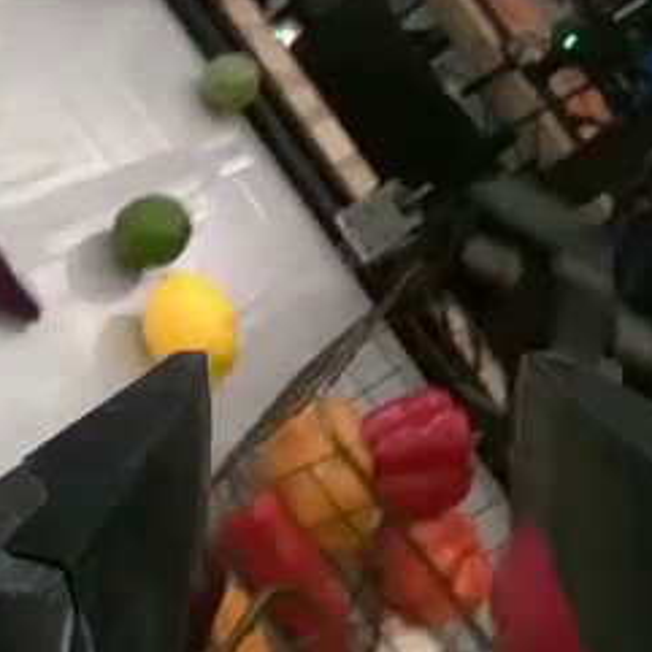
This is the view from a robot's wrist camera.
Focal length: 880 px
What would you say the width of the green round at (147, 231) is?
Roughly 1.9 inches
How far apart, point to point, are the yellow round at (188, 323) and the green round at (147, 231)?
Roughly 2.6 inches
